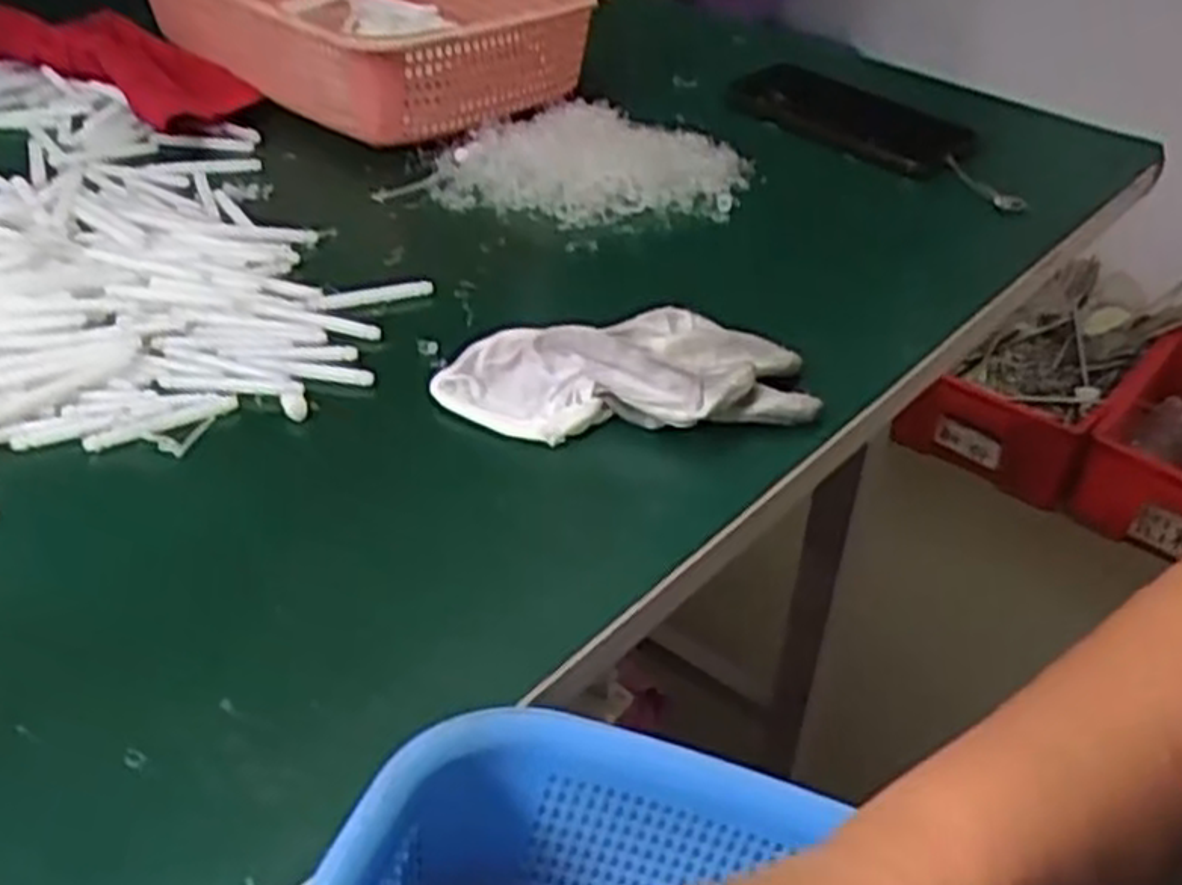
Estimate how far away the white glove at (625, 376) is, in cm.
48.1
